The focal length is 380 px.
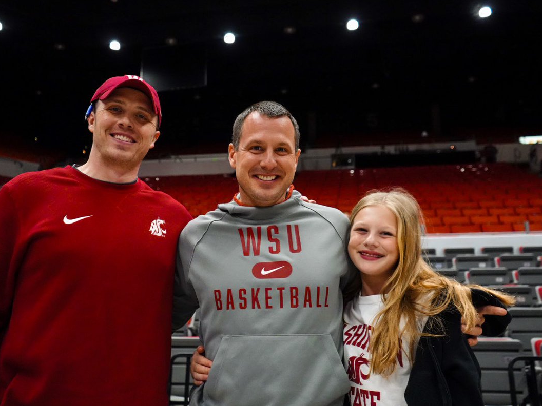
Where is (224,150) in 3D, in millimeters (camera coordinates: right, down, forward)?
(-1862, -2096, 15166)

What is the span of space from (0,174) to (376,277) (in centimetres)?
1476

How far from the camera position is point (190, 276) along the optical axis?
1.27 meters

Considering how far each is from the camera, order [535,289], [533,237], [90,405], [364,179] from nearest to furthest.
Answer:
[90,405], [535,289], [533,237], [364,179]

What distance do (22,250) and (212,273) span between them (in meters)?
0.59

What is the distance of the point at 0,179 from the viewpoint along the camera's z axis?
39.0 ft

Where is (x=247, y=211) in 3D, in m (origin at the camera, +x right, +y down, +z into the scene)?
(-0.08, 0.03, 1.33)

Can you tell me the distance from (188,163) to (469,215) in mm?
9642

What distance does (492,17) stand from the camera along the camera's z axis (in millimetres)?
9061

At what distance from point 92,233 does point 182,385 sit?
1.94 meters

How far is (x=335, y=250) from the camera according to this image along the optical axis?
130 cm

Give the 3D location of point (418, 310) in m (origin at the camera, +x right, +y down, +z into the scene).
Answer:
(0.47, 0.35, 1.24)

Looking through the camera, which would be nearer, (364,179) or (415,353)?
(415,353)

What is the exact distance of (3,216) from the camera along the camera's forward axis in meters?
1.19

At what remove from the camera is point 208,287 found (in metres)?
1.23

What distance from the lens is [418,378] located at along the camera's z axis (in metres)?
1.13

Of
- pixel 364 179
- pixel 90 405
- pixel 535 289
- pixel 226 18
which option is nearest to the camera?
pixel 90 405

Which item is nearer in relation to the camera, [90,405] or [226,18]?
[90,405]

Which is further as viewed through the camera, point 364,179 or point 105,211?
point 364,179

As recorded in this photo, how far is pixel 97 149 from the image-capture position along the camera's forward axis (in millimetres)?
1367

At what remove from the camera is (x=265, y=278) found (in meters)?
1.22

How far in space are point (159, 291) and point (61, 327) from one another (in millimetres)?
300

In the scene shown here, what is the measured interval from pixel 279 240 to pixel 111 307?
1.88 ft
